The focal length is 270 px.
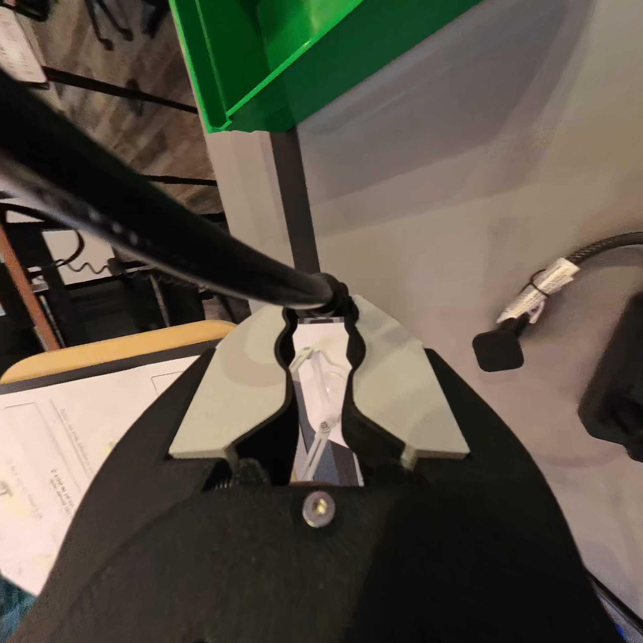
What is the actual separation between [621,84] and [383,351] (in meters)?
0.248

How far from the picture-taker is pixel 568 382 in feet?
0.788

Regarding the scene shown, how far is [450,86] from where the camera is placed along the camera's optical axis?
0.737 feet

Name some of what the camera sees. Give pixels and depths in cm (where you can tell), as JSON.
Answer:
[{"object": "black power cord", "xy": [156, 229]}, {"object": "black block", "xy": [619, 400], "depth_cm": 20.1}, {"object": "green bin", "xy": [278, 52], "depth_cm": 30.6}, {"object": "black plug", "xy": [497, 351], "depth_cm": 22.8}, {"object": "grey table", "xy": [452, 208], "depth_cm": 25.2}]

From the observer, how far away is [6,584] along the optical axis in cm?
301.8

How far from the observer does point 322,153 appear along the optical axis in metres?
0.316

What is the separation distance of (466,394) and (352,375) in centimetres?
3.2

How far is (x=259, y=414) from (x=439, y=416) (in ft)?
0.153

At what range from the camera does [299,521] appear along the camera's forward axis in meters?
0.047

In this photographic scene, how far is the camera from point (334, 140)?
0.302 meters

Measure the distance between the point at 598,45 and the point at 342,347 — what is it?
13.35 inches

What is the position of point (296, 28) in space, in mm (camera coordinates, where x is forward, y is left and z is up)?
(286, 27, 311)

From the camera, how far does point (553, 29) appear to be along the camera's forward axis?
7.15 inches

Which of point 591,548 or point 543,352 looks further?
point 591,548

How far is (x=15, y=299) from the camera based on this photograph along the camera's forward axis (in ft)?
3.362

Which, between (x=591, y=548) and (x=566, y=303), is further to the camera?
(x=591, y=548)

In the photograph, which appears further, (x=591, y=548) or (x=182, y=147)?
(x=182, y=147)

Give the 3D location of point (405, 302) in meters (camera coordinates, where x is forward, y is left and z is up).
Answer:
(0.312, -0.097, 0.022)
